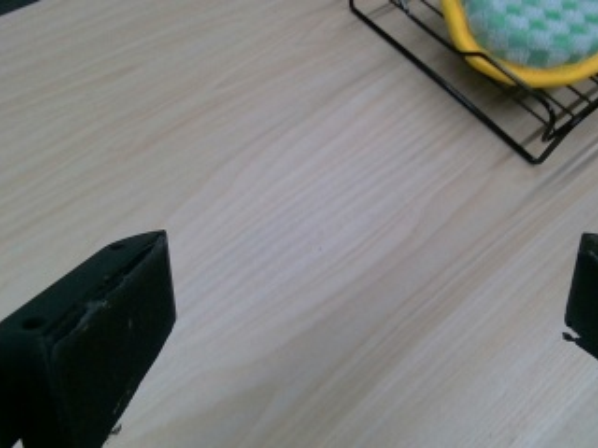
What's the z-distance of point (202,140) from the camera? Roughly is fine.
11 inches

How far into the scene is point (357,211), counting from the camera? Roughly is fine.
10 inches

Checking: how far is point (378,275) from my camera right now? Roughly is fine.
9 inches

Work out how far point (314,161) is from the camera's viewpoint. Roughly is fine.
11 inches

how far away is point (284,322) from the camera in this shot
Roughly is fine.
9 inches

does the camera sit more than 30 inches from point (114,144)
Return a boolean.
false

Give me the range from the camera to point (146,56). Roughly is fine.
13 inches

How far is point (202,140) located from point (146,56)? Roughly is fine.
4 inches

